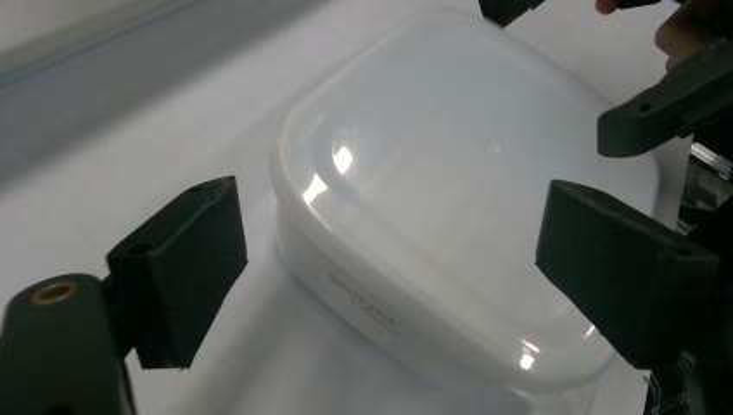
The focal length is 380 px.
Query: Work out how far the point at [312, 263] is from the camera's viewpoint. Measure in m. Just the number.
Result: 0.145
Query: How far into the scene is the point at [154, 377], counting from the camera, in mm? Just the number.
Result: 117
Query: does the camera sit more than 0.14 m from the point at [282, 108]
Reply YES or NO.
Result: YES
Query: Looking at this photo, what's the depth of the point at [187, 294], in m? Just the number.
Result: 0.081
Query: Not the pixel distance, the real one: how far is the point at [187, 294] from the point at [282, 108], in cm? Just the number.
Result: 12.2
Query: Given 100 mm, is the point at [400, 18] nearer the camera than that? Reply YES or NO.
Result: NO
